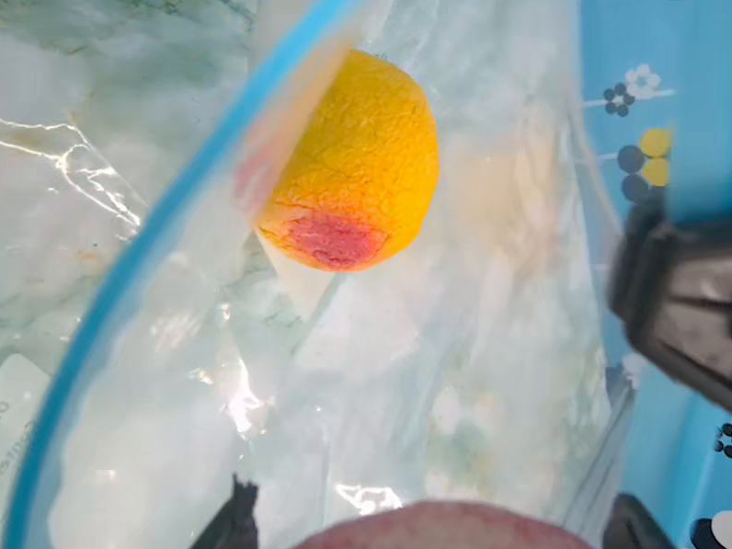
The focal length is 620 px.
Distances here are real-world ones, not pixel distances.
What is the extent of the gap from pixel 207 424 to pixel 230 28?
0.16 meters

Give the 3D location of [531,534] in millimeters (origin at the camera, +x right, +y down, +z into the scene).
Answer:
(20, 28, 76)

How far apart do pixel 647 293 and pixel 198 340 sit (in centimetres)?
21.7

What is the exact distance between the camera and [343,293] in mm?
338

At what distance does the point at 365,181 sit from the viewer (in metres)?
0.19

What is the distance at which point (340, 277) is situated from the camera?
336 mm

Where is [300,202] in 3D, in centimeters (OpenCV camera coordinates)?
(-1.9, -2.2, 19.1)

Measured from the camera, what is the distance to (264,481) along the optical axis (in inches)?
11.87

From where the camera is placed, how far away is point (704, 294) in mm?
76

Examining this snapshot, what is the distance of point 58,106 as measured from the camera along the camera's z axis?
218mm

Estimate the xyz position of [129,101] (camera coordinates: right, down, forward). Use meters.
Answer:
(-0.089, -0.063, 0.237)

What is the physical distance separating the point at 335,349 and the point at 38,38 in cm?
19.2

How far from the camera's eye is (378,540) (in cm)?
7.6

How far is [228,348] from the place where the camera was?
28.1 cm

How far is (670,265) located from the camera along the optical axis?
0.07 meters

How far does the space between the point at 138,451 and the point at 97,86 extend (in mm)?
127
